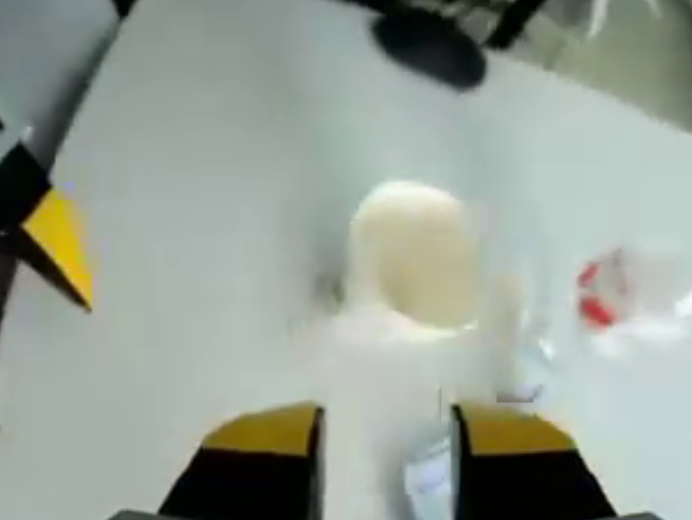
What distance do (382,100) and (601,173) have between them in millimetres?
214

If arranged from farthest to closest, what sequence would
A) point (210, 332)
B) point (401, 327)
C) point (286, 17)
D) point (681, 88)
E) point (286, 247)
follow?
point (681, 88)
point (286, 17)
point (286, 247)
point (210, 332)
point (401, 327)

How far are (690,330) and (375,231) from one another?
0.331m

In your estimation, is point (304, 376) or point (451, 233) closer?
point (451, 233)

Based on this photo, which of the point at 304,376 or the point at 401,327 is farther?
the point at 304,376

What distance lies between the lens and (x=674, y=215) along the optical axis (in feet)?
1.337

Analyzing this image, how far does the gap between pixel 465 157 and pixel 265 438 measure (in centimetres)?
29.1

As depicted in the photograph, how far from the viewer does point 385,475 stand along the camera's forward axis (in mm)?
239

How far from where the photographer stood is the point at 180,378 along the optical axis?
0.749 ft

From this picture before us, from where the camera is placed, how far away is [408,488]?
8.94 inches

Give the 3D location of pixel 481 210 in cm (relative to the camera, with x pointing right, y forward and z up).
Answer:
(9.4, 32.8, 3.3)

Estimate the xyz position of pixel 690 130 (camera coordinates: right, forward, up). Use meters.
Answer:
(1.717, 1.920, 0.588)

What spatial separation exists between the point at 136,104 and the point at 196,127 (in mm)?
43

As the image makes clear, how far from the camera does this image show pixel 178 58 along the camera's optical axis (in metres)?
0.299

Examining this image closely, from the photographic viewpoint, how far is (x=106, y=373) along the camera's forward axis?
0.217m

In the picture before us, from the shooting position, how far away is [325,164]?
30.3 centimetres

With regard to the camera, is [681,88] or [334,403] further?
[681,88]

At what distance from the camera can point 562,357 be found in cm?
30.1

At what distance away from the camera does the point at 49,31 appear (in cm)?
23.9

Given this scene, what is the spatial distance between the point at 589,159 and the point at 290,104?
270mm

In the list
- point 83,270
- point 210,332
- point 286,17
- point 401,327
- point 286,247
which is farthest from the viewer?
point 286,17

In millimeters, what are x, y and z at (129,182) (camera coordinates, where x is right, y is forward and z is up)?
(-124, 257, 41)

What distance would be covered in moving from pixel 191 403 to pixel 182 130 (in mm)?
162
